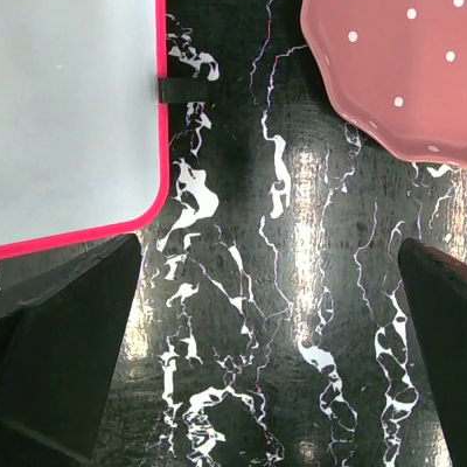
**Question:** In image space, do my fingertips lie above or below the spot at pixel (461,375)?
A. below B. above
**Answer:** B.

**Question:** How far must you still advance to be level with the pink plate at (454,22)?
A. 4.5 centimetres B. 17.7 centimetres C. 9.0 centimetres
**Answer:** B.

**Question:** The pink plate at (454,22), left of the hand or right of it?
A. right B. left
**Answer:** A.

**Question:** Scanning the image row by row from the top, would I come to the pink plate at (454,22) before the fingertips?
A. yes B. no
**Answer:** A.

